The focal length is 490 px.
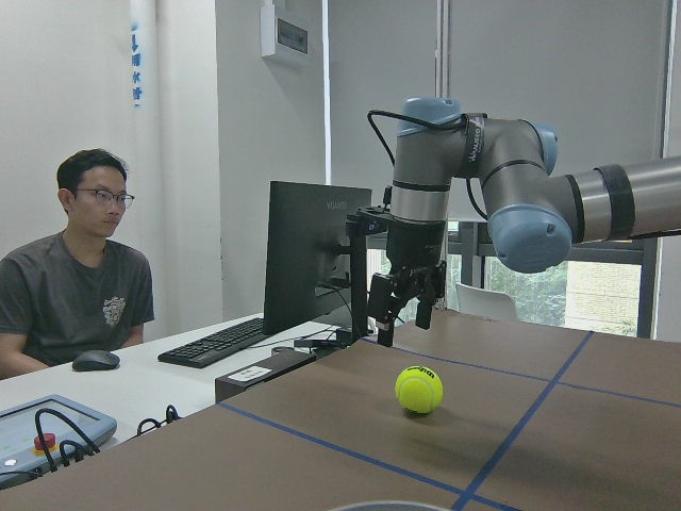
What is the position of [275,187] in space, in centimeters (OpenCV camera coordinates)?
(-12.8, -13.7, 97.0)

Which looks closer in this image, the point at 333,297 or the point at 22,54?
the point at 333,297

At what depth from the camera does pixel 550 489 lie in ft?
1.75

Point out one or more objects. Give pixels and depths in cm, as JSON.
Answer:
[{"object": "operator", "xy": [80, 267], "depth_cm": 148.2}, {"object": "monitor", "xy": [314, 250], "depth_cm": 113.4}]

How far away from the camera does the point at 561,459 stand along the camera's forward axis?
59.5 cm

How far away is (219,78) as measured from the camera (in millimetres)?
2166

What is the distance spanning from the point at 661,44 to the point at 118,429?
2388 mm

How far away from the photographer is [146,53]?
88.49 inches

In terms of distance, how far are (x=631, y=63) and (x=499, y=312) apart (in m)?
1.21

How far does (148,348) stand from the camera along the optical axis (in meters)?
1.35

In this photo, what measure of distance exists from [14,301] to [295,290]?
0.84 meters

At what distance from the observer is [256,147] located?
2366 millimetres

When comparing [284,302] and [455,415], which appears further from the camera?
[284,302]

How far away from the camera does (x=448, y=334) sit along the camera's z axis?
1.12m

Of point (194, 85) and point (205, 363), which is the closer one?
point (205, 363)

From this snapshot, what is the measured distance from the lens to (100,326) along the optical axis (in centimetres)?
151.2

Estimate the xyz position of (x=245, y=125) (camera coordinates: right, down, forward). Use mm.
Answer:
(-442, -615, 2296)

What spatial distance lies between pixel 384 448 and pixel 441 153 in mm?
369
